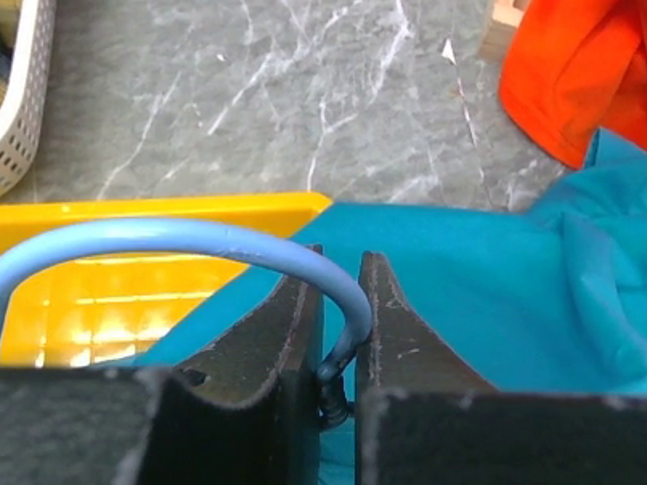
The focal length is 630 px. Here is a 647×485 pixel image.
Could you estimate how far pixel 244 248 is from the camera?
92 millimetres

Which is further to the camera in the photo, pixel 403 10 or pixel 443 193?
pixel 403 10

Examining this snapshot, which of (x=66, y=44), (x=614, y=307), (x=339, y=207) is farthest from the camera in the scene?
(x=66, y=44)

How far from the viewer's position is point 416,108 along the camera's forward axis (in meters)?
0.470

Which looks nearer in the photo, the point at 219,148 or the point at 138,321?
the point at 138,321

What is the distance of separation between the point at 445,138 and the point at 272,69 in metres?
0.142

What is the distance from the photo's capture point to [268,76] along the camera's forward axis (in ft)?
1.561

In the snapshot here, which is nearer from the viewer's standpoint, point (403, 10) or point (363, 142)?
point (363, 142)

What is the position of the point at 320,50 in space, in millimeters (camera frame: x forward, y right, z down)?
(484, -2, -150)

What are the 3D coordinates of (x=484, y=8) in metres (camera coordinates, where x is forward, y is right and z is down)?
(0.500, 0.133, -0.194)

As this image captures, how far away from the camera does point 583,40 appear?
0.413 metres

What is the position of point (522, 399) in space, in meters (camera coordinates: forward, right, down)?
(0.034, 0.011, 0.008)

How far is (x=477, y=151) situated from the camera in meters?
0.460

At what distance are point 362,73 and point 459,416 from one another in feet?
1.532

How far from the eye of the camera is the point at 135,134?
459 millimetres

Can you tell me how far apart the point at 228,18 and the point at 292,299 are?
0.429 m

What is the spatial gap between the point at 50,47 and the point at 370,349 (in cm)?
47.1

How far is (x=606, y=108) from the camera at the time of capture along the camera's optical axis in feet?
1.447

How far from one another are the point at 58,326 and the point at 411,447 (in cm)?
42.1

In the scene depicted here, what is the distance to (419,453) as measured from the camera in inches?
1.28

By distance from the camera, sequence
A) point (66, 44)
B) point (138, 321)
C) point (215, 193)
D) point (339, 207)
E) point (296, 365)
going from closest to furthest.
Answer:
point (296, 365) → point (339, 207) → point (138, 321) → point (215, 193) → point (66, 44)

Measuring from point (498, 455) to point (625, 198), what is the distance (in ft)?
1.424

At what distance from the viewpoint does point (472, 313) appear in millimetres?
321
